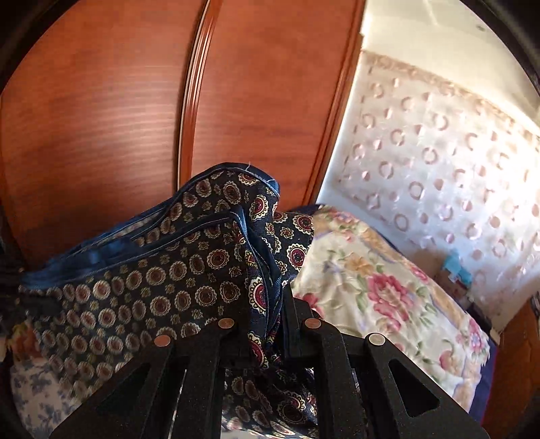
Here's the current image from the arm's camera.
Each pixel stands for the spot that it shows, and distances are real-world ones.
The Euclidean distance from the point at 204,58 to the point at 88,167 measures four hundred sixty-five millimetres.
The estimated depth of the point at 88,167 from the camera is four hundred forty-seven millimetres.
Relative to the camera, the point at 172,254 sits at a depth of one hundred sixty-five millimetres.
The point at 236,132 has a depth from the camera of seven hundred two millimetres.
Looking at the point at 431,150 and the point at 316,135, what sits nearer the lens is the point at 316,135.
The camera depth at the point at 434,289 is eight hundred ninety-six millimetres.
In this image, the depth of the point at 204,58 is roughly four hundred fifty-three millimetres.
